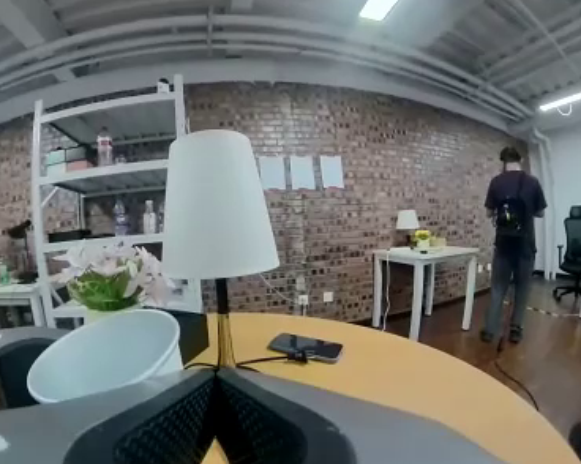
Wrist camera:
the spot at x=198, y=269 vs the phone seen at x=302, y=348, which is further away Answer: The phone seen at x=302, y=348
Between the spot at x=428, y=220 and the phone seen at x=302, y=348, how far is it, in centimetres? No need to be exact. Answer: 258 cm
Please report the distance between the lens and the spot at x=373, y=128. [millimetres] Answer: 2336 mm
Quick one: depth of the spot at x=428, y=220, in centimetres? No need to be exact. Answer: 256 cm
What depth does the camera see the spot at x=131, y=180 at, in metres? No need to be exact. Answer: 1.35 m
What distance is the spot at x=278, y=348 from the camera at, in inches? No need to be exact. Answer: 18 in
